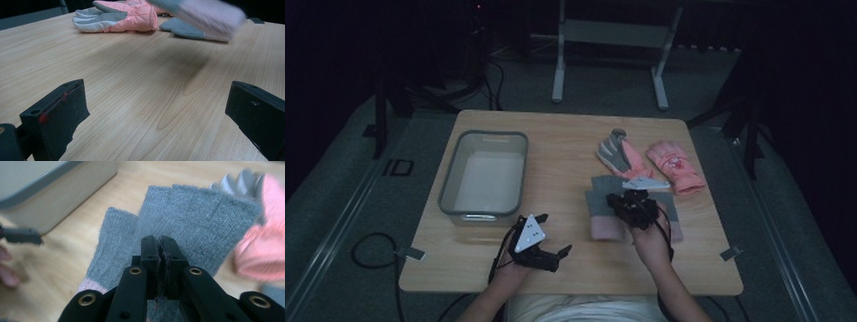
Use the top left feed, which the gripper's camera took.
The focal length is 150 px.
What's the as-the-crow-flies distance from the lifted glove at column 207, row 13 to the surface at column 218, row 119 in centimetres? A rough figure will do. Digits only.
12
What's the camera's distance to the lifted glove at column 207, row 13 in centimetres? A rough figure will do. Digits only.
16
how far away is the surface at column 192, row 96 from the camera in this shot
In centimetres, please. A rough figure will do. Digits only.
18
